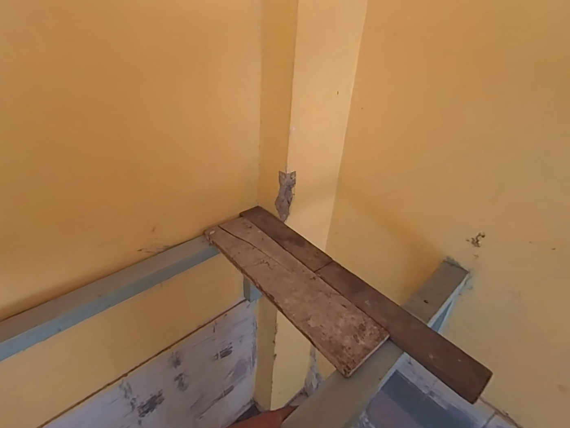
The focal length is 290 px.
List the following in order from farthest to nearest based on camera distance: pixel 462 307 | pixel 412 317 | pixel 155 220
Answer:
pixel 462 307 → pixel 155 220 → pixel 412 317

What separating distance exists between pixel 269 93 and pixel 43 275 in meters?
0.624

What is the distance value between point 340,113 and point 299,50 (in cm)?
23.9

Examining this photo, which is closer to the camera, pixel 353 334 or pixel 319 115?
pixel 353 334

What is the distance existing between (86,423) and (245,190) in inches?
28.93

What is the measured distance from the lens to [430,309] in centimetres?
61.4

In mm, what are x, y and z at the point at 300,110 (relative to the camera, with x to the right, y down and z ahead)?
(37, -254, 719)

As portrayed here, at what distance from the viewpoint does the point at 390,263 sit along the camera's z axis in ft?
2.827

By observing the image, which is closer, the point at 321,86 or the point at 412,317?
the point at 412,317

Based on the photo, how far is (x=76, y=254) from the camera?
0.596m

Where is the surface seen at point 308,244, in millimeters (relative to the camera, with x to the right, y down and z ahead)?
(59, 78, 745)

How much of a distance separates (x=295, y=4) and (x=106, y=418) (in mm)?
1126

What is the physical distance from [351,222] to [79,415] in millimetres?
886

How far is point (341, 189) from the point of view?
0.923 meters

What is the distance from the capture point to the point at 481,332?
2.464 feet

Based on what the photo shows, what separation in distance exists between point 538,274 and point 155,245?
0.849m

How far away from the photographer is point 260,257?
691 mm

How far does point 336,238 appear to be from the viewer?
961 mm

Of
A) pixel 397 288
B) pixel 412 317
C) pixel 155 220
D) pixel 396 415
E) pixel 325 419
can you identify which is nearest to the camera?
pixel 325 419

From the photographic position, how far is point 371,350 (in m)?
0.512

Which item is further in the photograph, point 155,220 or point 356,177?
point 356,177

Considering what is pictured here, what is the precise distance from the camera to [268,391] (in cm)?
127.0

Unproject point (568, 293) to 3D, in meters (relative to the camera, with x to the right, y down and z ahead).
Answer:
(0.576, 0.162, 0.596)
